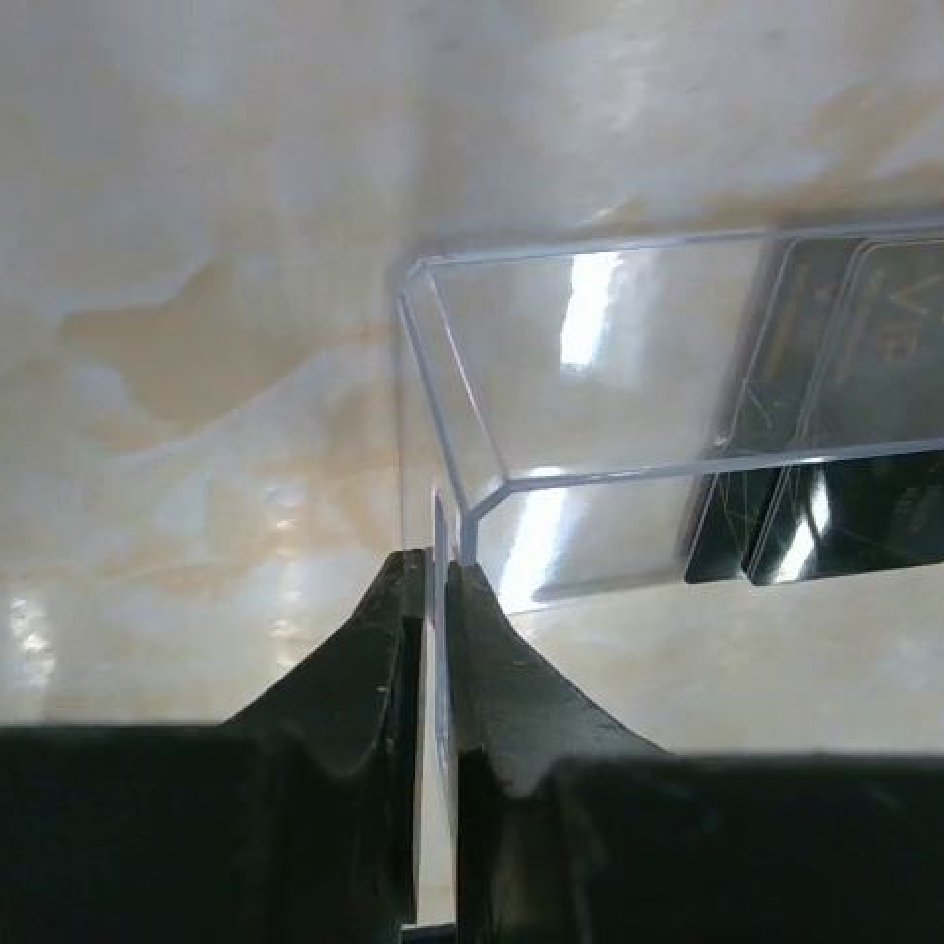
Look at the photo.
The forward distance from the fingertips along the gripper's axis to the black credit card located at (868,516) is 32 mm.
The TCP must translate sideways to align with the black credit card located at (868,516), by 96 mm to the right.
